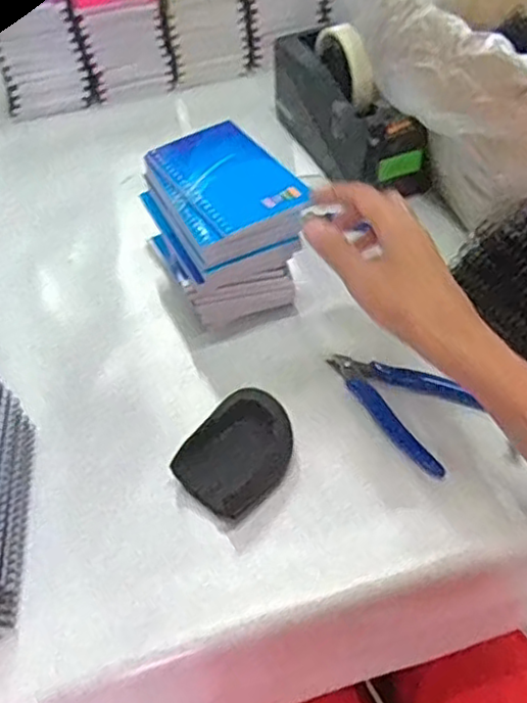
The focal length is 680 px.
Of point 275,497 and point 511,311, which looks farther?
point 511,311

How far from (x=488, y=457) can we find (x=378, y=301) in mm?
143

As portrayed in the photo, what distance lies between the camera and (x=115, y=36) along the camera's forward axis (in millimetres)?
719

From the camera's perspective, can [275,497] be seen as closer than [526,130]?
Yes

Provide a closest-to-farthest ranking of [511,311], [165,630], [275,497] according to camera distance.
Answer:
[165,630], [275,497], [511,311]

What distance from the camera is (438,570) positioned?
0.434 metres

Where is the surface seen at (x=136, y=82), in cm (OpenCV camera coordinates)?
(-14.6, -30.9, 77.2)

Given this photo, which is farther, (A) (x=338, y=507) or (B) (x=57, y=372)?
(B) (x=57, y=372)

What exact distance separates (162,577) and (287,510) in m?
0.091

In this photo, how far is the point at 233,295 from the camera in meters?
0.543

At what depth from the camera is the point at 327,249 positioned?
43.9 cm

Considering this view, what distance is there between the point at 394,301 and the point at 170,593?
0.227m

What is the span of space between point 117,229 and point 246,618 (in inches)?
14.93

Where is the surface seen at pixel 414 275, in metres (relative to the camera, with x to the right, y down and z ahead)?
(0.088, -0.045, 0.401)

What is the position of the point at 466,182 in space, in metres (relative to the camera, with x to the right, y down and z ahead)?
(0.171, -0.143, 0.579)

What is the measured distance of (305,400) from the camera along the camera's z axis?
511 mm

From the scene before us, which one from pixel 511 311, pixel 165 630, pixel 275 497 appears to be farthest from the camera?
pixel 511 311

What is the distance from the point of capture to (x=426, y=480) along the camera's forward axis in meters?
0.466

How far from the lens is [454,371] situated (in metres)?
0.395

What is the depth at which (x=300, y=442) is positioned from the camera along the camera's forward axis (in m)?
0.489

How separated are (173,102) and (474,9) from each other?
329 mm

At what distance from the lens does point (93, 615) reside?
16.63 inches

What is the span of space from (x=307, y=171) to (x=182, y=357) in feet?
0.844
